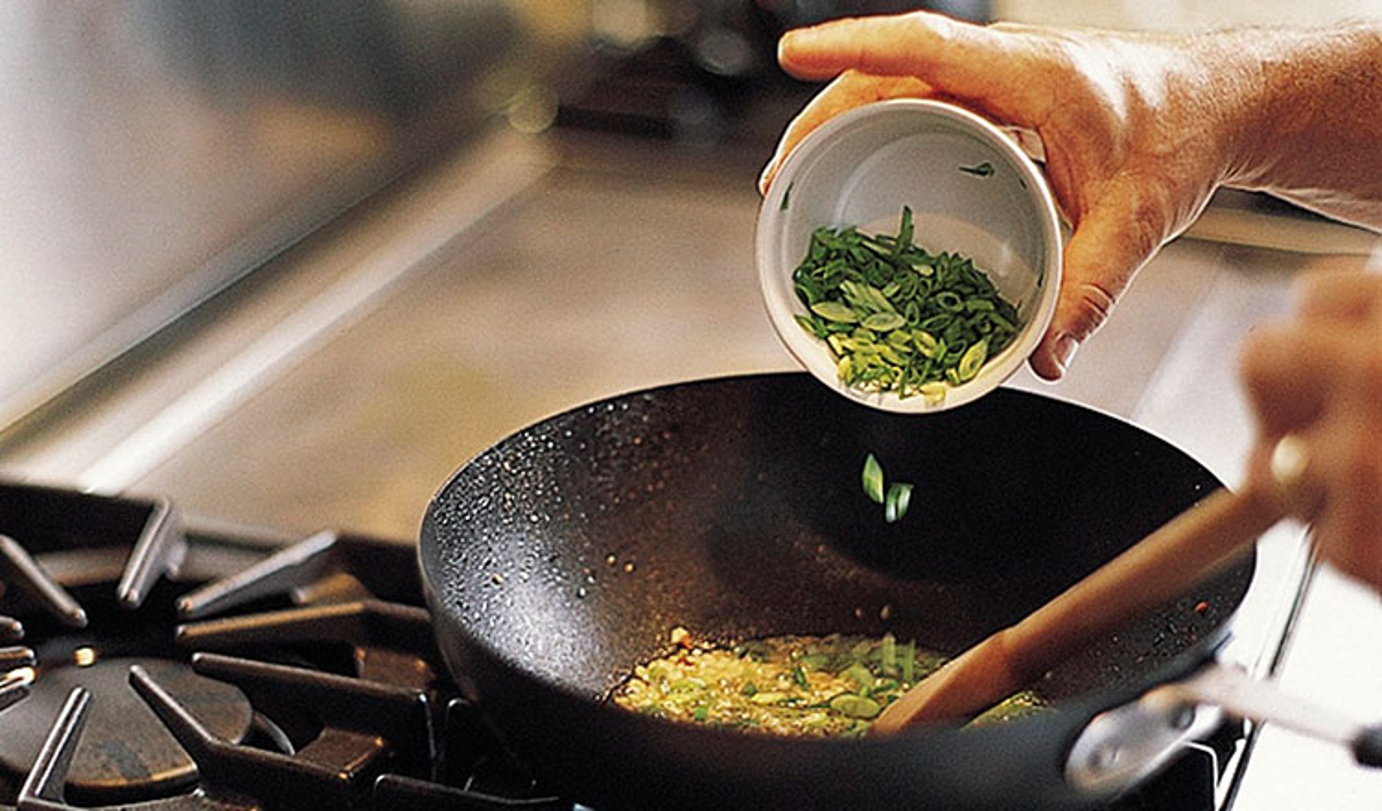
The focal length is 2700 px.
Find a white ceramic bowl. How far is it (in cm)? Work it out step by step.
Position in the image: (940, 214)
Endpoints: (767, 192), (1058, 251)
Size in pixels = sqrt((1058 - 767)^2 + (251 - 192)^2) = 297 px
Real size: about 10.7 cm
Distance = focal length * real size / size in pixels = 2700 * 10.7 / 297 = 97.3 cm
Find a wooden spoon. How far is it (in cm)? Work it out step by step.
Position in the image: (1089, 609)
Endpoints: (872, 730), (1281, 498)
Size in pixels = sqrt((1281 - 872)^2 + (730 - 498)^2) = 470 px
Real size: about 14.7 cm
Distance = focal length * real size / size in pixels = 2700 * 14.7 / 470 = 84.4 cm
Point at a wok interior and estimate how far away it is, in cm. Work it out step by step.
Position in the image: (806, 529)
Endpoints: (422, 544), (1248, 566)
Size in pixels = sqrt((1248 - 422)^2 + (566 - 544)^2) = 826 px
Real size: about 30.8 cm
Distance = focal length * real size / size in pixels = 2700 * 30.8 / 826 = 100.7 cm
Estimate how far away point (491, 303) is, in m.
1.311
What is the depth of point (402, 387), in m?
1.221
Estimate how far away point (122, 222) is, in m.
1.200
